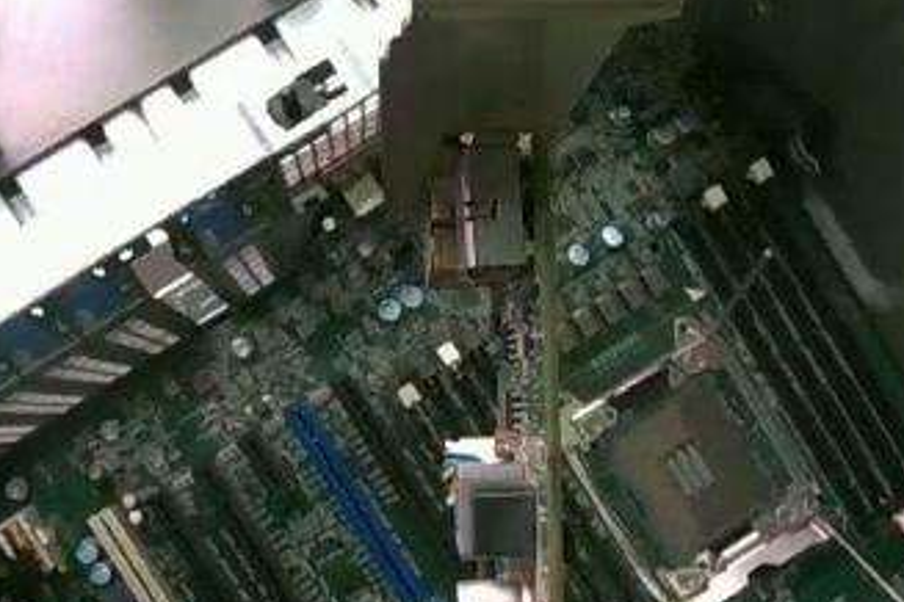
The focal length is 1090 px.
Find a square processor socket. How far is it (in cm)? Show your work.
Position in the image: (681, 459)
Endpoints: (645, 406), (728, 540)
Apparent size = sqrt((728 - 645)^2 + (540 - 406)^2) = 158 px
True size: about 6.1 cm
Distance from the camera = focal length * true size / apparent size = 1090 * 6.1 / 158 = 42.1 cm
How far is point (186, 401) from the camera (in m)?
0.413
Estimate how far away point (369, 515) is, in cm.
40.6
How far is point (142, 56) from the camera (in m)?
0.427
